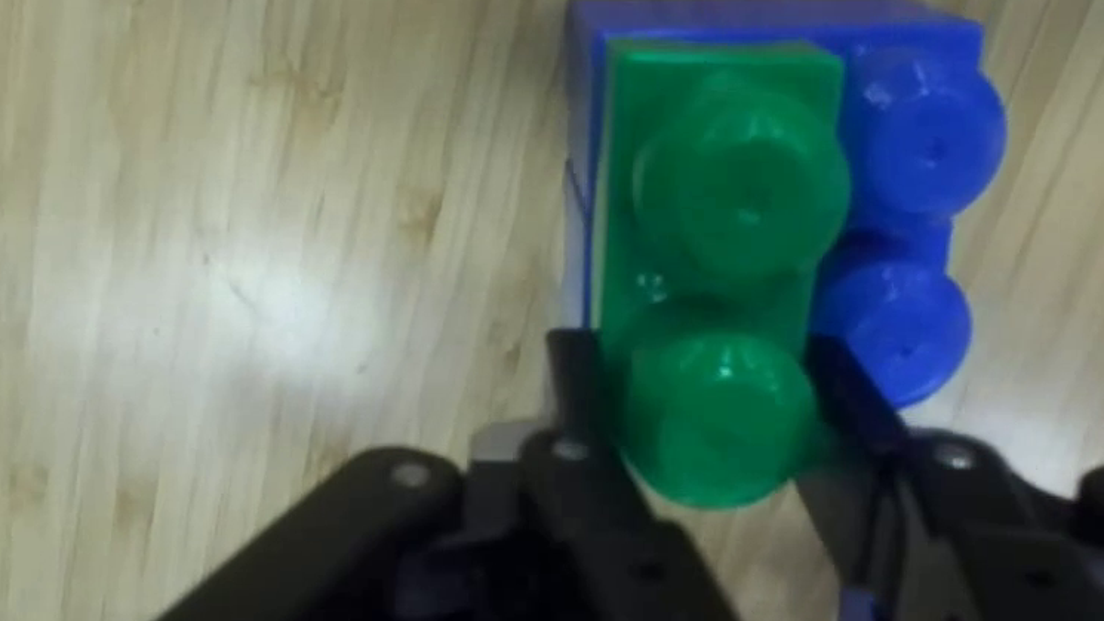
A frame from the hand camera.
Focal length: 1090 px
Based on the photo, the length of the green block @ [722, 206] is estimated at 0.063 meters.
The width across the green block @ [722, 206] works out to 0.030 meters.
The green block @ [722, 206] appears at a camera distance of 0.140 meters.
